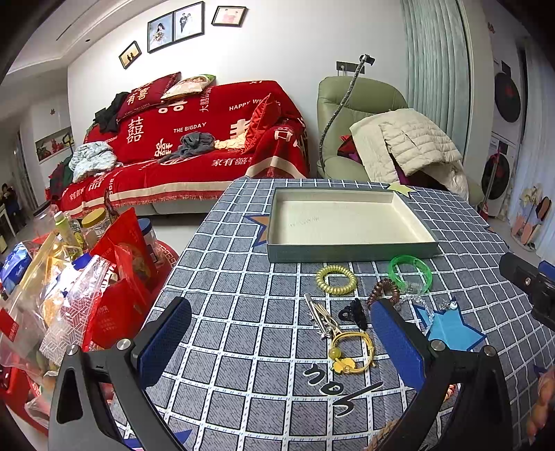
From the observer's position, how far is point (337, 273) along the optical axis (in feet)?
0.985

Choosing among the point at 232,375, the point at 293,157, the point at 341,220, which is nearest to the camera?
the point at 232,375

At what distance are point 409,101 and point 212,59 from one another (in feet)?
6.001

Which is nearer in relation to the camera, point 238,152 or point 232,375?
point 232,375

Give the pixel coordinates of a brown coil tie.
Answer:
[382,290]

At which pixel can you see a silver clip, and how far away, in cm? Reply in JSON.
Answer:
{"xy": [321, 317], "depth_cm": 24.0}

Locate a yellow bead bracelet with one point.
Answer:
(351, 352)

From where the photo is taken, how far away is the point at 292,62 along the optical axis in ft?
4.536

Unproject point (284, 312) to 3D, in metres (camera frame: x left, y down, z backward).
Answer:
(-0.006, 0.091, -0.250)

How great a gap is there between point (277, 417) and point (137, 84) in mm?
2702

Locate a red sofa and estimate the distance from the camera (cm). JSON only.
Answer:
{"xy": [194, 146], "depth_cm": 129.4}

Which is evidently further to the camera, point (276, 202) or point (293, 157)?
point (293, 157)

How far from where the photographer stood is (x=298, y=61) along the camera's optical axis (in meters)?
1.377

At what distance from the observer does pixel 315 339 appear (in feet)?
0.713

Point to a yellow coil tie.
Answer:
(335, 279)

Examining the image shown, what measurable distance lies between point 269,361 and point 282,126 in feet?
3.935

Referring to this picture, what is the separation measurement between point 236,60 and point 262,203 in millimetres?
1793

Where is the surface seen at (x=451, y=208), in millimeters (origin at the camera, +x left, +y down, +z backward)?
(-484, -82, -460)

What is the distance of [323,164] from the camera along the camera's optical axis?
0.963 metres

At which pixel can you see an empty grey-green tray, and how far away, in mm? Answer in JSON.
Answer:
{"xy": [350, 252], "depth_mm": 303}

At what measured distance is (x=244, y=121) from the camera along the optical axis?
1450 millimetres

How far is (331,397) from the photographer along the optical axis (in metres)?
0.160

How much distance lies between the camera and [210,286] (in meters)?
0.286
